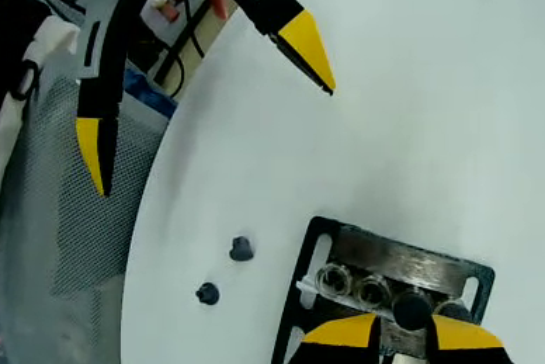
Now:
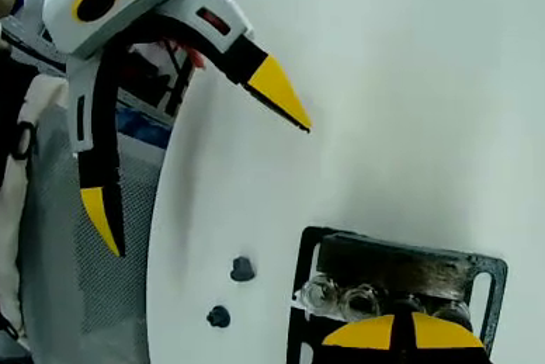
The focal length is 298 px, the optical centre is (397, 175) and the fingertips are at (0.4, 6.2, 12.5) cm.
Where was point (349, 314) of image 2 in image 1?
[360, 301]
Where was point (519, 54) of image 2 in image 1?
[525, 84]
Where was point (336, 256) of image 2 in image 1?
[352, 248]
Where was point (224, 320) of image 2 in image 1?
[213, 298]
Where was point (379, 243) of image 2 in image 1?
[385, 239]
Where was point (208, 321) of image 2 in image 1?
[197, 296]
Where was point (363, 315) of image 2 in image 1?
[369, 305]
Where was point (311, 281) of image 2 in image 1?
[320, 267]
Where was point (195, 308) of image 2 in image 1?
[183, 282]
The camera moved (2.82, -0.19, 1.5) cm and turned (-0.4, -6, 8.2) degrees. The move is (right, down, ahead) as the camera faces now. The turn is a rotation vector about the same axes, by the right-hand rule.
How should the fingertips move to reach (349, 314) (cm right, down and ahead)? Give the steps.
In image 1: (360, 301)
Lens distortion: large, but it mostly cancels out here
Without the rotation = (360, 301) rotated by (0.4, 6, -8.2) degrees = (409, 300)
Shift in x = 409 - 349 = 60 px
Pixels from centre = 409 - 397 = 12 px
Depth = (focal length × move right - pixels from centre × move ahead) / shift = (298 × 2.82 - 12 × 1.5) / 60 = (840.36 - 18) / 60 = 822.36 / 60 = 13.7 cm
Right of the camera ≈ -2.4 cm
Down from the camera ≈ 7.0 cm
From the fingertips = (right, down, depth) - fingertips = (-2.4, 7.0, 13.7) - (0.4, 6.2, 12.5) = (-2.8, 0.8, 1.2) cm
Between the fingers? maybe
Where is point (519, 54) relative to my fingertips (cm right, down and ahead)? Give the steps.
In image 1: (525, 84)
Lens distortion: large, but it mostly cancels out here
Without the rotation = (525, 84) rotated by (0.4, 6, -8.2) degrees = (549, 56)
Shift in x = 549 - 519 = 30 px
Pixels from centre = 549 - 397 = 152 px
Depth = (focal length × move right - pixels from centre × move ahead) / shift = (298 × 2.82 - 152 × 1.5) / 30 = (840.36 - 228) / 30 = 612.36 / 30 = 20.4 cm
Right of the camera ≈ 9.4 cm
Down from the camera ≈ -9.4 cm
From the fingertips = (right, down, depth) - fingertips = (9.4, -9.4, 20.4) - (0.4, 6.2, 12.5) = (9.0, -15.6, 7.9) cm
Between the fingers? no
